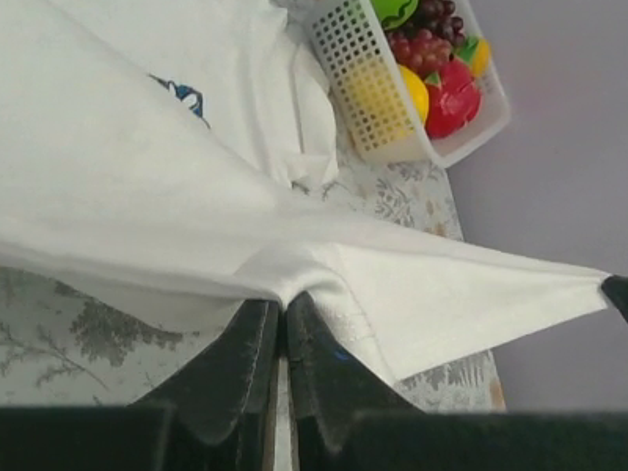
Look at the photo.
> In this image, which is closer: the point at (368, 390) or the point at (19, 96)?
The point at (368, 390).
> distance from camera to the point at (576, 380)? Measure in inches. Roughly is fine. Write numbers in words.
Thirty-five inches.
> Which is closer to where the photo was taken from, the point at (558, 206) or the point at (347, 204)?
The point at (347, 204).
> How far off is the point at (625, 62) from whoever took this picture? Measure in inches. Roughly is fine. Write numbers in words.
Thirty-three inches.
> I want to know how far the point at (368, 390) is from the point at (625, 62). Measure in inches. Roughly is fine. Write numbers in words.
Thirty-six inches.
> Let me check the distance from the point at (558, 206) to the point at (347, 204). Measure in inches. Roughly is fine. Write numbers in words.
Fourteen inches.
> How long would a straight line from the point at (576, 380) to the point at (19, 96) be? Measure in inches. Roughly is fine. Write numbers in words.
Thirty-two inches.
> How far into the scene is the point at (576, 189), counting from the camera? Measure in inches. Roughly is fine. Write numbers in words.
Thirty-five inches.
